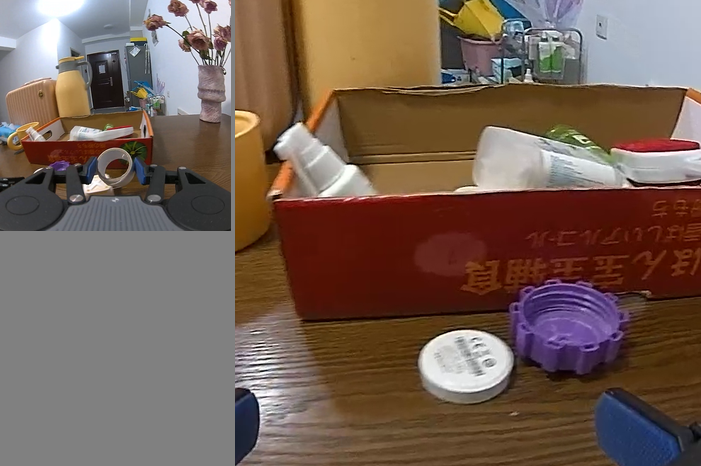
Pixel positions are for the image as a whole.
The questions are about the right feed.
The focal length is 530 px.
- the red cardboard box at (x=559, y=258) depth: 25.2 centimeters
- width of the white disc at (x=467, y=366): 4.1 centimeters
